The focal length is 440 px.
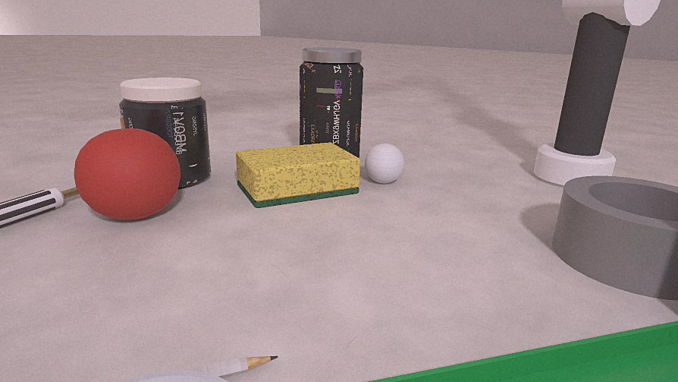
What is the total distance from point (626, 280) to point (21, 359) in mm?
355

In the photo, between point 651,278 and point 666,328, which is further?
point 651,278

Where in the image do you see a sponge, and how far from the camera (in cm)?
(296, 174), 41.2 cm

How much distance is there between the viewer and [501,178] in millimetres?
511

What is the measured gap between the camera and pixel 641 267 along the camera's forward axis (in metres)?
0.29

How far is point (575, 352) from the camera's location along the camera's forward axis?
0.723 ft

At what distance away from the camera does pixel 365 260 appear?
0.32 m

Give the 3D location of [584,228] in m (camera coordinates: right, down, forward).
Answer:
(0.170, 0.026, 0.308)

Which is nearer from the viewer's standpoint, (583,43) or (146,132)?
(146,132)

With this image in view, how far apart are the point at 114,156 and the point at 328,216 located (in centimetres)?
17.7

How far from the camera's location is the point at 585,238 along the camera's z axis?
0.31 metres

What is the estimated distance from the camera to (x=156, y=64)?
1650mm

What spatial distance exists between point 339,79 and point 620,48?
285 mm

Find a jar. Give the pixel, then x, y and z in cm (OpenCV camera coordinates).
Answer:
(171, 120), at (-15.7, -6.6, 41.6)

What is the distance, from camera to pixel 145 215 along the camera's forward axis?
365 millimetres

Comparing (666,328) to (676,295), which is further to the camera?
(676,295)

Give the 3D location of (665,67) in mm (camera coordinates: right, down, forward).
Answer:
(1722, -652, 2346)

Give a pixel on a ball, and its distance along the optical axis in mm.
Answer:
(384,163), 457 mm

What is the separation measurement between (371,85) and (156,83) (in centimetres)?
90.4

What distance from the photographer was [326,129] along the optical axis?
0.51 meters
